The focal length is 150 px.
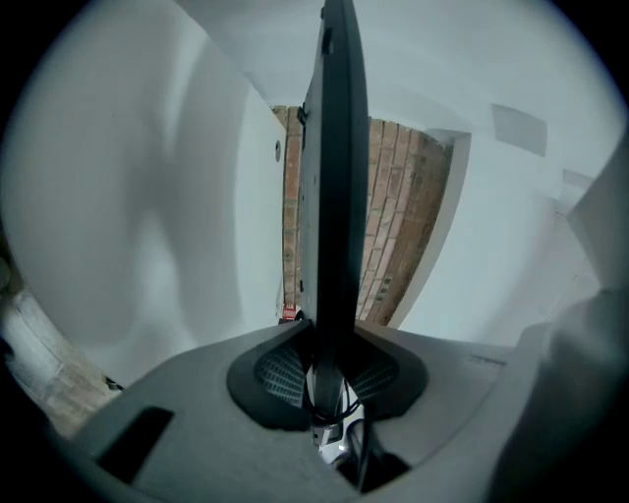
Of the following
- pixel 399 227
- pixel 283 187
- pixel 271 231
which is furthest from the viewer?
pixel 399 227

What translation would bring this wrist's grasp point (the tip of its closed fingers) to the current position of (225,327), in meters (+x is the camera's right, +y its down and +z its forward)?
(-0.174, 0.086, 0.116)

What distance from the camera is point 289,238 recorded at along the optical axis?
26.70 inches

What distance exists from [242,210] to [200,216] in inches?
4.77

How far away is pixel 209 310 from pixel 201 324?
0.025 m

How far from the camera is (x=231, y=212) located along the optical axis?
23.3 centimetres

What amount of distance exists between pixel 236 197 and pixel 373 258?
68.1 centimetres

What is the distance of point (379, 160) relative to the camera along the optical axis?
0.531 meters

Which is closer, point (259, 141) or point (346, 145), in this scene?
point (346, 145)

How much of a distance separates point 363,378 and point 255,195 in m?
0.372

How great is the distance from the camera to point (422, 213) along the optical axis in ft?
2.072

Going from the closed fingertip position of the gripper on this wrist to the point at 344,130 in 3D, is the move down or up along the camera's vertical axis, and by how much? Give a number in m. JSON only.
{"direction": "up", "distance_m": 0.103}

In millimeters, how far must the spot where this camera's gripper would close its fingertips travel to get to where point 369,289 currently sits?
805

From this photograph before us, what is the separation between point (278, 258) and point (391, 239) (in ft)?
1.807

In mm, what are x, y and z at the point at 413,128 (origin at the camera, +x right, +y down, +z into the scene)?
(407, -521, 455)

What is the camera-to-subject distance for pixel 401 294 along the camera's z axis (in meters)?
0.864

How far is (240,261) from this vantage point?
285mm

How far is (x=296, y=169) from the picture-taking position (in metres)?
0.547

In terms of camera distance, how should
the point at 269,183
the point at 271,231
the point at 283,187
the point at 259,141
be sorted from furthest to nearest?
the point at 283,187 > the point at 271,231 > the point at 269,183 > the point at 259,141

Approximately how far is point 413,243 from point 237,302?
31.83 inches

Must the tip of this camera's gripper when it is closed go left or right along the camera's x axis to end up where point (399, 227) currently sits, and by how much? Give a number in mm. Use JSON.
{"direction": "right", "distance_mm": 393}

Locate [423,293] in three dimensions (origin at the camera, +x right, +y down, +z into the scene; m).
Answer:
(0.548, 0.221, 0.658)

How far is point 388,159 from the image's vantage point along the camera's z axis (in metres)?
0.527

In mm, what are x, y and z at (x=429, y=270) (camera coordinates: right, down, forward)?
(543, 96, 611)

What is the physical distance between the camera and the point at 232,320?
0.254m

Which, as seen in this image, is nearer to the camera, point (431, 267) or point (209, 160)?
point (209, 160)

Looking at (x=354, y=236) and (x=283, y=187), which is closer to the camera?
(x=354, y=236)
